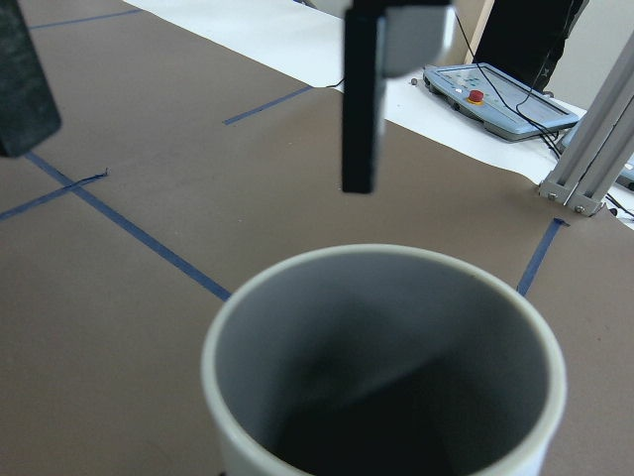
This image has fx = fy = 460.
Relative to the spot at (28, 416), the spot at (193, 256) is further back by 12.5 cm.
